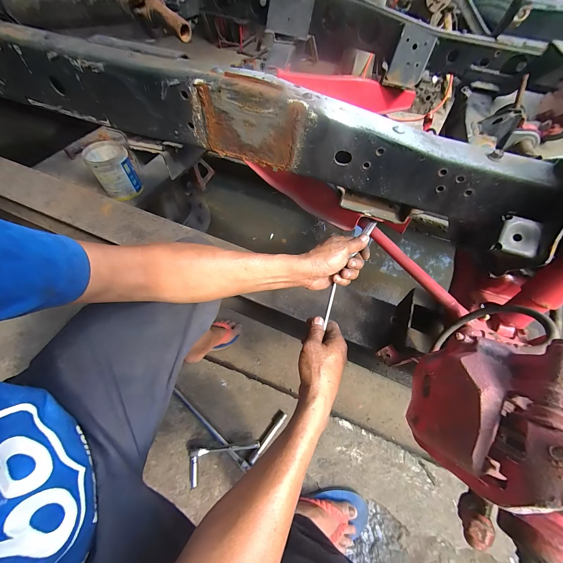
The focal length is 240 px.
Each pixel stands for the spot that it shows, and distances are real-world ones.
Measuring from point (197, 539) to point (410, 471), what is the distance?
0.644 meters

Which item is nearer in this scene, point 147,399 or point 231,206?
point 147,399

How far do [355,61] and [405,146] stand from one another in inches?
65.98

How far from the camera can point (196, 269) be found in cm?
33.7

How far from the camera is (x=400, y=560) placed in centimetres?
56.4

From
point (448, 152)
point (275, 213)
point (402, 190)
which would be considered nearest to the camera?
point (448, 152)

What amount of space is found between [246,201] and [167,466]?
1.121 metres

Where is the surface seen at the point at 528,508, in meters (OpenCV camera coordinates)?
(0.176, 0.161, 0.172)

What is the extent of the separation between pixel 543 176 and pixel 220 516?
1.765 feet

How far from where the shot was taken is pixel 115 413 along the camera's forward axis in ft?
1.149

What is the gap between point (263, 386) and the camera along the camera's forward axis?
73.8 cm

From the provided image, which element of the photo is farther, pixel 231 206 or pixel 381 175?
pixel 231 206

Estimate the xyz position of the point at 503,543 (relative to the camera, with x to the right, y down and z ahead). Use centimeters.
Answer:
(53.0, 62.4, 57.6)

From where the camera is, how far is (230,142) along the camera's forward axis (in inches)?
14.86

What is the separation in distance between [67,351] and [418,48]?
43.98 inches

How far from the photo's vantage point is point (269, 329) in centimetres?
91.3

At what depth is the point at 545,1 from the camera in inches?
24.66

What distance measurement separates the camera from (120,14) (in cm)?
58.2

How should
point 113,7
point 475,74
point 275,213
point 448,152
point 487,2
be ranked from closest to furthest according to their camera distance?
point 448,152, point 113,7, point 475,74, point 275,213, point 487,2

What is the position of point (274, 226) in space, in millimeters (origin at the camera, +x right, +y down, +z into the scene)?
(-36, -283, 1237)

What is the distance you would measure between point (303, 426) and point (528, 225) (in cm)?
38.1

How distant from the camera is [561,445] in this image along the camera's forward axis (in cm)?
17.1

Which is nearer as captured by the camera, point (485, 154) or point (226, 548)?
point (226, 548)
